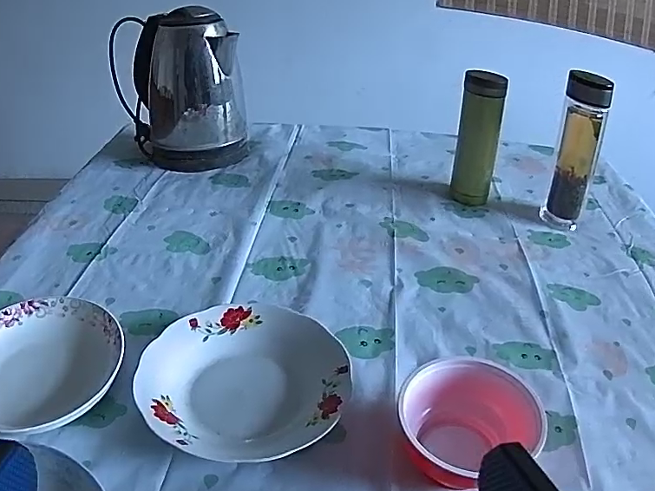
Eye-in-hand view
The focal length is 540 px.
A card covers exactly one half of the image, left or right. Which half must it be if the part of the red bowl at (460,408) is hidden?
right
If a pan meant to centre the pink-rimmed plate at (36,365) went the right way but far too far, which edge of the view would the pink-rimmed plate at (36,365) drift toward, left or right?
right
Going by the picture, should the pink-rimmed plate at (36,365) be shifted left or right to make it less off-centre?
right
